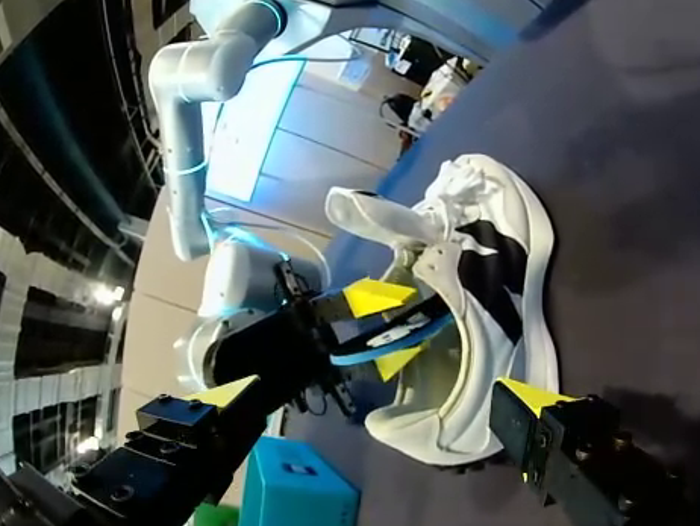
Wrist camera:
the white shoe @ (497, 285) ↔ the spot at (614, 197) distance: 0.12 m
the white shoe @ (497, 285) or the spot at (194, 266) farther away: The spot at (194, 266)
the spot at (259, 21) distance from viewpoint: 0.51 m
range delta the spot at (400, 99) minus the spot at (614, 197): 2.42 m
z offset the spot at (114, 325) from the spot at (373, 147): 2.14 m
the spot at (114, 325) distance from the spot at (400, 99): 6.09 m
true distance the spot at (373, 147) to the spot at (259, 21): 2.31 m
